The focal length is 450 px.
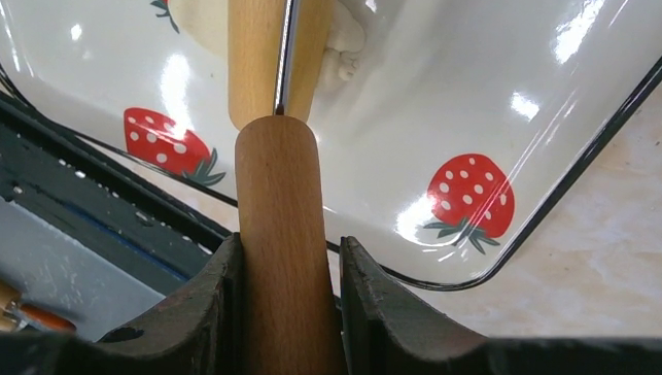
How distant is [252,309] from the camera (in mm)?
115

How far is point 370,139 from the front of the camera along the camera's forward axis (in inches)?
9.39

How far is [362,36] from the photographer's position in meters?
0.20

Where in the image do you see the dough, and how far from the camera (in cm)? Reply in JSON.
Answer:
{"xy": [201, 5], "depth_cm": 20.6}

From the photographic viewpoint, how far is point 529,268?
0.26m

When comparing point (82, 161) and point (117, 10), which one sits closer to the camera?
point (117, 10)

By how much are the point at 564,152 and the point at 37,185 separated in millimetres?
433

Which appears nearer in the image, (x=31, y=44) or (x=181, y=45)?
(x=181, y=45)

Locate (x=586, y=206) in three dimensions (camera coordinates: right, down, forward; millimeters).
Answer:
(124, 9, 220)

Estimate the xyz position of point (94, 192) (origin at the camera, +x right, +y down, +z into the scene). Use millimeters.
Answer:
(-208, 4, 381)

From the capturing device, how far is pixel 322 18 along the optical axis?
0.16m

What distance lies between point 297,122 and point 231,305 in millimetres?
72

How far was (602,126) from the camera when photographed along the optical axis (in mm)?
191

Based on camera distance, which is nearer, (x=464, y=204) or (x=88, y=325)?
(x=464, y=204)

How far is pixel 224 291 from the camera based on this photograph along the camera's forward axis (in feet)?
0.32

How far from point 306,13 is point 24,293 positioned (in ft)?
2.21

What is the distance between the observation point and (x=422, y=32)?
7.54 inches

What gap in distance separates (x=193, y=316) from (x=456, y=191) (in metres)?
0.18
